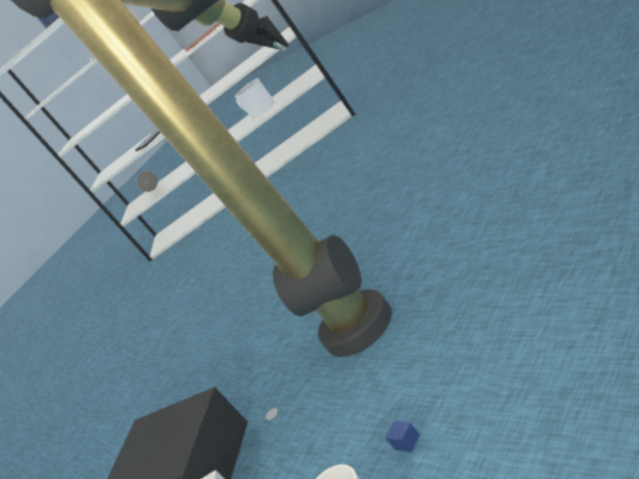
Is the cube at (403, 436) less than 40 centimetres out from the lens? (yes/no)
no
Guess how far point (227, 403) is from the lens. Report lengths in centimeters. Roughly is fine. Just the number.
116
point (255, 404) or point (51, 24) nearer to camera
point (255, 404)
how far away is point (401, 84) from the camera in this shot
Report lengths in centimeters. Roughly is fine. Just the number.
211
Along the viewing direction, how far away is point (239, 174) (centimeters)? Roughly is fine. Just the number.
102
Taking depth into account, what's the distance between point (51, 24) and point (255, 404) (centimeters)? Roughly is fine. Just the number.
140
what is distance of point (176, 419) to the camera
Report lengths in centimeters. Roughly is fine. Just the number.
114
